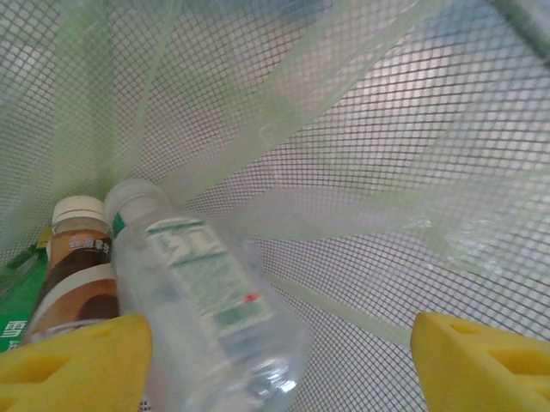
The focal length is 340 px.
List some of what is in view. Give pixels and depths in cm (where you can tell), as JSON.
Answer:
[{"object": "bin", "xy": [388, 130]}, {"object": "clear bottle", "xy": [206, 300]}, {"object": "brown bottle", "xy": [82, 267], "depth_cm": 17.7}]

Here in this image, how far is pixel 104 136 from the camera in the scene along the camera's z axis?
17.6 cm

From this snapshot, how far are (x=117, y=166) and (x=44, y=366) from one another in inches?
5.85

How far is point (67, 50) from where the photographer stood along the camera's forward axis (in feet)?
0.418

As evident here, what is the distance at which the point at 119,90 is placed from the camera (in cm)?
15.3

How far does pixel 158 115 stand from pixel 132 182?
0.058 m

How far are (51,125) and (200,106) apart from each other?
6.9cm

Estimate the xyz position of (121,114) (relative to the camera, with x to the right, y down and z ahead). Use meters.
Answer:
(-0.076, -0.045, 0.167)

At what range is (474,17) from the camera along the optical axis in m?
0.102

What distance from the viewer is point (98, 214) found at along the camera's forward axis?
208mm

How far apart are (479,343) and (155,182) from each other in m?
0.191

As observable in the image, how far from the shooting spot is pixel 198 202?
0.219 meters

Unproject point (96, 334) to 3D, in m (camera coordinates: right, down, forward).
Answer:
(-0.042, 0.030, 0.079)

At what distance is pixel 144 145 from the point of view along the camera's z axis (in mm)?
190

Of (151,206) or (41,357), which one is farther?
(151,206)

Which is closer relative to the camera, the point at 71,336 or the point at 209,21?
the point at 71,336

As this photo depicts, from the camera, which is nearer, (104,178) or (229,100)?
(229,100)

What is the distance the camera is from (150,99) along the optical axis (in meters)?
0.161
